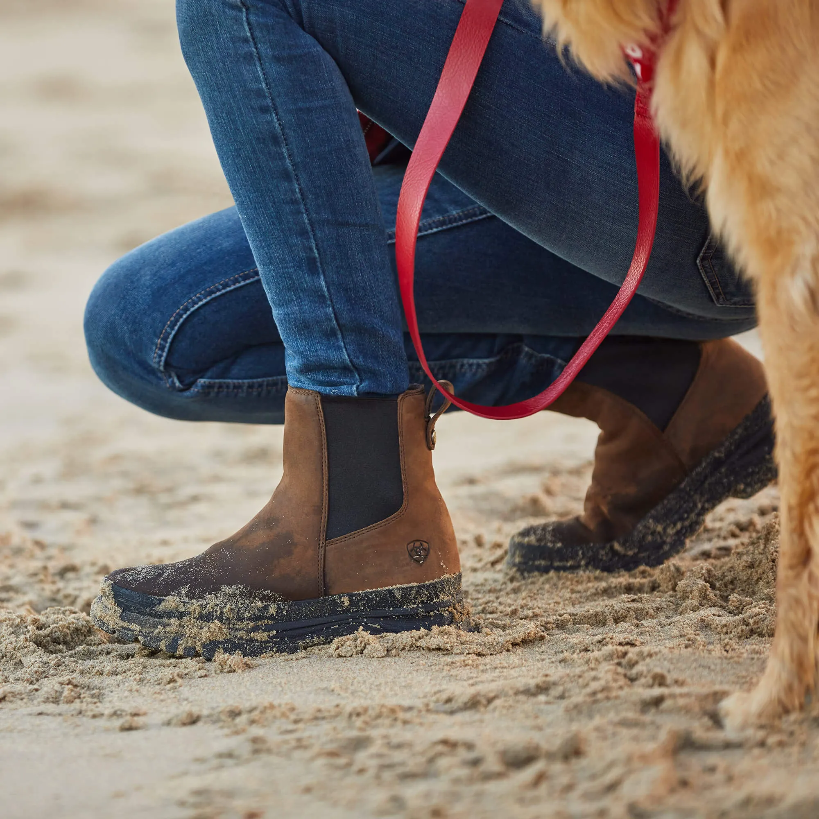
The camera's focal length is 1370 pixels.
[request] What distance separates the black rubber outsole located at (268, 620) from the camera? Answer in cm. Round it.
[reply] Around 106 centimeters.
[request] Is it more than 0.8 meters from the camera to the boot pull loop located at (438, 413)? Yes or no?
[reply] Yes.
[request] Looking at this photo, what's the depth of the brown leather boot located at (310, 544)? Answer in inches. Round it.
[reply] Looks like 42 inches.
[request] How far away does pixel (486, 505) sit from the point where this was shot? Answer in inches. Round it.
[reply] Its depth is about 65 inches.
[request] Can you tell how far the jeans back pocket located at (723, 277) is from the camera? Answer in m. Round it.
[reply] About 1.12 meters from the camera.
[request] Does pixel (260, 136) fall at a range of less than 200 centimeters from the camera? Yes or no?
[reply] Yes.
